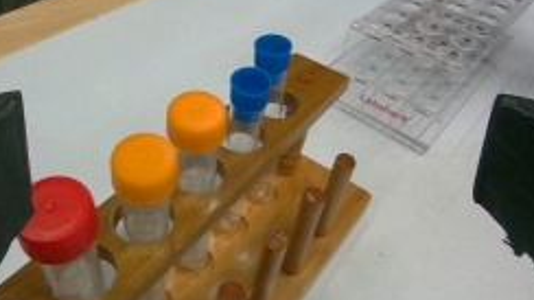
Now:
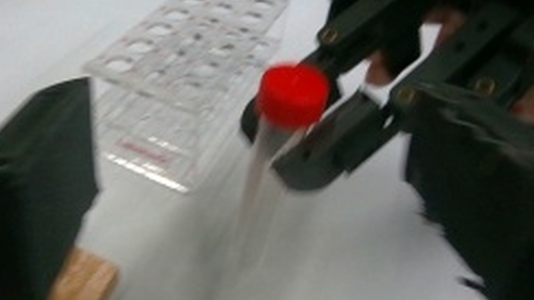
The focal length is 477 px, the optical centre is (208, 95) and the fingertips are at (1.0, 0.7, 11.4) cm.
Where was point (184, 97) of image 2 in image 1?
[442, 60]
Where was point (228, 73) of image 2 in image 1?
[482, 47]
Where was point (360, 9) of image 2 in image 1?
out of view
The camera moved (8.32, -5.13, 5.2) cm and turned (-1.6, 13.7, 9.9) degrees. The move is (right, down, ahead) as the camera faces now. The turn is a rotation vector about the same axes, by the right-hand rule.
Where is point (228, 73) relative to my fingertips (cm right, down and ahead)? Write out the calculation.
In image 1: (482, 47)
Lens distortion: small
With the camera's turn undone = (482, 47) rotated by (1.6, -13.7, -9.9) degrees = (336, 6)
Disparity in x = 336 - 228 = 108 px
Pixels from centre = 336 - 208 = 128 px
Depth = (focal length * move right - pixels from centre * move ahead) / disparity = (477 * 8.32 - 128 * 5.2) / 108 = (3968.64 - 665.6) / 108 = 3303.04 / 108 = 30.6 cm
Right of the camera = (x - centre x) * depth / focal length = (228 - 208) * 30.6 / 477 = 1.3 cm
Down from the camera = (y - centre y) * depth / focal length = (73 - 95) * 30.6 / 477 = -1.4 cm
Offset = (right, down, depth) - fingertips = (1.3, -1.4, 30.6) - (1.0, 0.7, 11.4) = (0.3, -2.1, 19.2) cm
Between the fingers? no
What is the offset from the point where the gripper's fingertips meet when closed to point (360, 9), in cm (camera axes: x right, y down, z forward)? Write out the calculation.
In image 1: out of view, so can't triangulate
Depth ≈ 17.9 cm
Right of the camera = (x - centre x) * depth / focal length = (360 - 208) * 17.9 / 477 = 5.7 cm
Down from the camera = (y - centre y) * depth / focal length = (9 - 95) * 17.9 / 477 = -3.2 cm
Offset = (right, down, depth) - fingertips = (5.7, -3.2, 17.9) - (1.0, 0.7, 11.4) = (4.7, -3.9, 6.5) cm
Between the fingers? no
